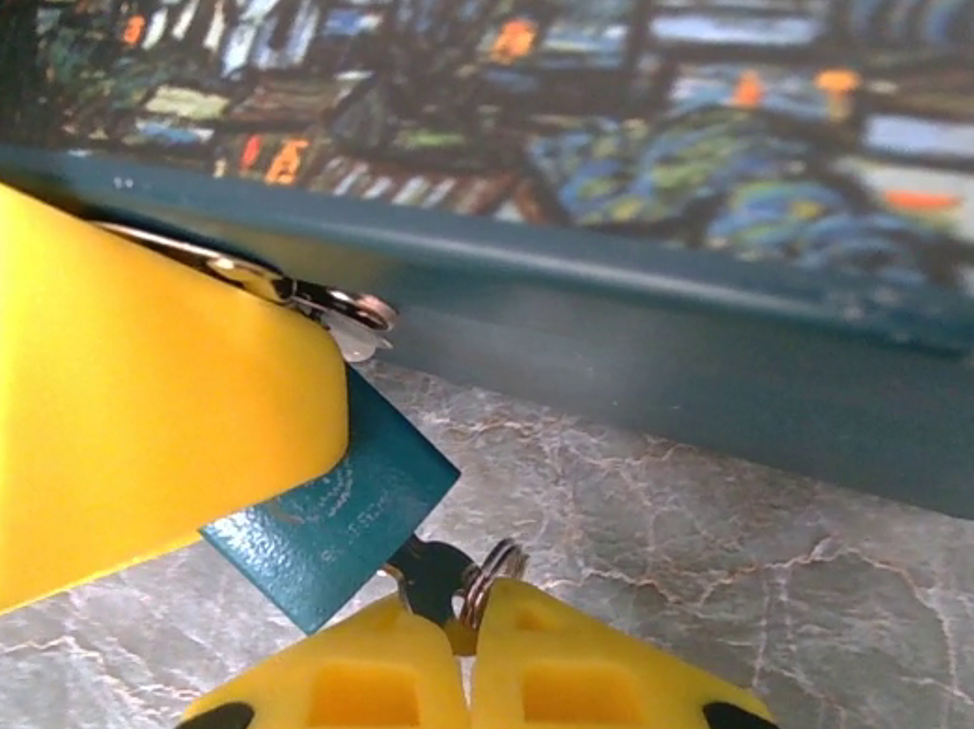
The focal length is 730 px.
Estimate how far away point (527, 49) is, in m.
0.050
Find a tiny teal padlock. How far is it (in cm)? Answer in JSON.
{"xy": [329, 511], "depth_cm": 8.4}
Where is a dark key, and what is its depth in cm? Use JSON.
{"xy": [433, 580], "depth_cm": 8.9}
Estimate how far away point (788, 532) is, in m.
0.114
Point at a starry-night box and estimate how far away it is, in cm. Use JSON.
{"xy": [618, 131], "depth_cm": 4.8}
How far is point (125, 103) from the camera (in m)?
0.065
